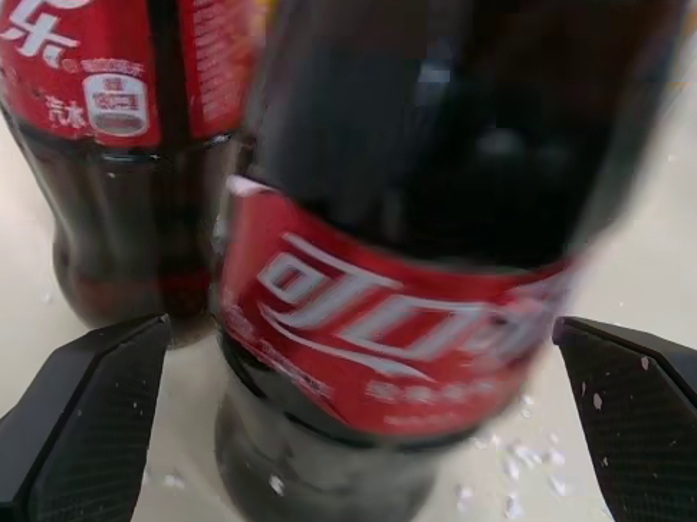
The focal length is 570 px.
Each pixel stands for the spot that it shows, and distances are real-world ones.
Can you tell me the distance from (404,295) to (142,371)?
0.046m

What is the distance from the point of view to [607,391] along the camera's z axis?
0.287 ft

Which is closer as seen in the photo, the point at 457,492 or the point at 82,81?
the point at 82,81

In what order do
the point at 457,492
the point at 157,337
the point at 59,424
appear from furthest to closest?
the point at 457,492 → the point at 157,337 → the point at 59,424

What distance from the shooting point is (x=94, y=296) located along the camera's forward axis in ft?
0.498

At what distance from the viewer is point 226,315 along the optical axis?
91 mm

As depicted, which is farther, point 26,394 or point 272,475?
point 272,475

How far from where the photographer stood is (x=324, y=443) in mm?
90

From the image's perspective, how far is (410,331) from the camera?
73 millimetres

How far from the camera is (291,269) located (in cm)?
7.4

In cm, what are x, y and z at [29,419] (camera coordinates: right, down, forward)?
(-3.7, 1.8, 6.2)

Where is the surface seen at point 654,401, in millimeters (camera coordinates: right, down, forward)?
(40, 19, 76)

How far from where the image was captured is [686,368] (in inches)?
2.94

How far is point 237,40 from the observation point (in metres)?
0.113

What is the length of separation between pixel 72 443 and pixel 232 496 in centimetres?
8.9

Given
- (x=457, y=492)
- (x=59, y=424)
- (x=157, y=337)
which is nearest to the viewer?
(x=59, y=424)

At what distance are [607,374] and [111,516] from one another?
75 millimetres

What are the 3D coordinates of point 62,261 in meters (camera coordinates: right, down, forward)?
(-0.079, 0.000, 0.152)

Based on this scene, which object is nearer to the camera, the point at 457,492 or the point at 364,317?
the point at 364,317

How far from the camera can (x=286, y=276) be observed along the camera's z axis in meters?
0.075

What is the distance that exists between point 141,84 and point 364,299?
0.066 metres

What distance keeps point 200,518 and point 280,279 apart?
0.093 m

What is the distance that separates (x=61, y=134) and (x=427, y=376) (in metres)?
0.087
